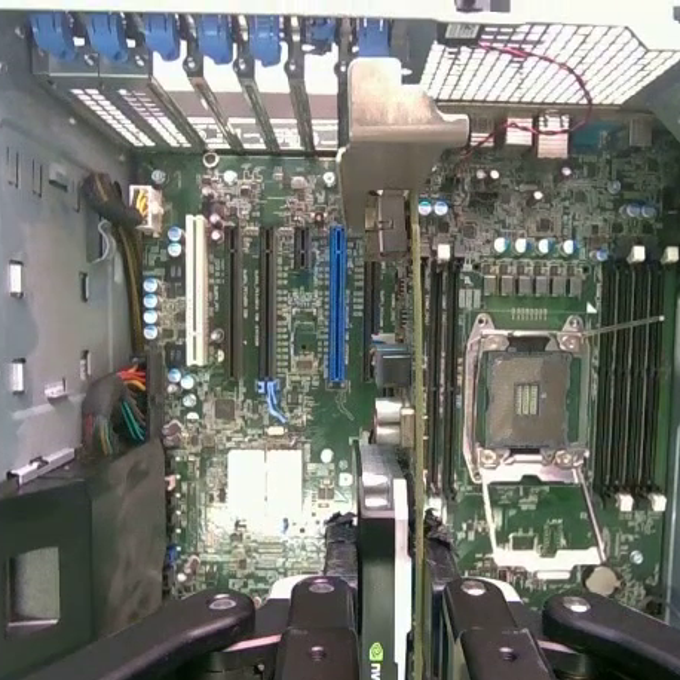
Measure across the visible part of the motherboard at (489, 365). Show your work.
Actual size ≈ 30.4 cm
Opposite edges: (167, 365), (668, 365)
Size in pixels = 668 - 167 = 501 px
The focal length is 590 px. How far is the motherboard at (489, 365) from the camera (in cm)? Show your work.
Depth = focal length * actual size / size in pixels = 590 * 30.4 / 501 = 35.8 cm
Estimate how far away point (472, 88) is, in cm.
29.2
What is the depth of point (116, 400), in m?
0.297
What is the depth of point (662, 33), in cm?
21.1
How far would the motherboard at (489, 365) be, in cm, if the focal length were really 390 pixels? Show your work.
Depth = focal length * actual size / size in pixels = 390 * 30.4 / 501 = 23.7 cm
